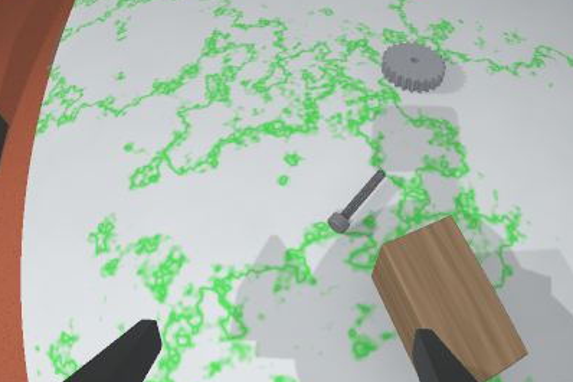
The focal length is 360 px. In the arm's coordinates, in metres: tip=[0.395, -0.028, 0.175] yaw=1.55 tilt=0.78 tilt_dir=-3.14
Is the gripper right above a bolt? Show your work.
Bolt: at (341, 219)
Where the gripper would land if lowered vertically: (306, 363)
Offset right in the image: about 0.017 m
Offset up in the image: about 0.072 m
Image right, in the arm's axes = (cos(yaw), sin(yaw)) = (cos(1.55), sin(1.55)) = (0.021, 1.000)
Image up, in the arm's axes = (-sin(yaw), cos(yaw)) = (-1.000, 0.021)
Move = offset right * image right + offset up * image up = 0.017 * (0.021, 1.000) + 0.072 * (-1.000, 0.021) = (-0.072, 0.019) m
Goal = tip + move = (0.395, -0.028) + (-0.072, 0.019) = (0.323, -0.009) m
Distance to move = sqrt((-0.072)^2 + 0.019^2) = 0.074 m
Lined up (within 0.02 m)? 0.074 >= 0.02, so no
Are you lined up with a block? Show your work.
Block: at (447, 299)
Where the gripper would land if lowered vertically: (306, 363)
Offset right in the image: about 0.057 m
Offset up in the image: about 0.020 m
Image right, in the arm's axes = (cos(yaw), sin(yaw)) = (cos(1.55), sin(1.55)) = (0.021, 1.000)
Image up, in the arm's axes = (-sin(yaw), cos(yaw)) = (-1.000, 0.021)
Move = offset right * image right + offset up * image up = 0.057 * (0.021, 1.000) + 0.020 * (-1.000, 0.021) = (-0.019, 0.057) m
Goal = tip + move = (0.395, -0.028) + (-0.019, 0.057) = (0.376, 0.029) m
Distance to move = sqrt((-0.019)^2 + 0.057^2) = 0.060 m
Lined up (within 0.02 m)? 0.060 >= 0.02, so no
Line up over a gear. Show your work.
Gear: at (413, 67)
Where the gripper would land if lowered vertically: (306, 363)
Offset right in the image: about 0.075 m
Offset up in the image: about 0.196 m
Image right, in the arm's axes = (cos(yaw), sin(yaw)) = (cos(1.55), sin(1.55)) = (0.021, 1.000)
Image up, in the arm's axes = (-sin(yaw), cos(yaw)) = (-1.000, 0.021)
Move = offset right * image right + offset up * image up = 0.075 * (0.021, 1.000) + 0.196 * (-1.000, 0.021) = (-0.194, 0.079) m
Goal = tip + move = (0.395, -0.028) + (-0.194, 0.079) = (0.201, 0.051) m
Distance to move = sqrt((-0.194)^2 + 0.079^2) = 0.209 m
Lined up to begin with (within 0.02 m)? 0.209 >= 0.02, so no
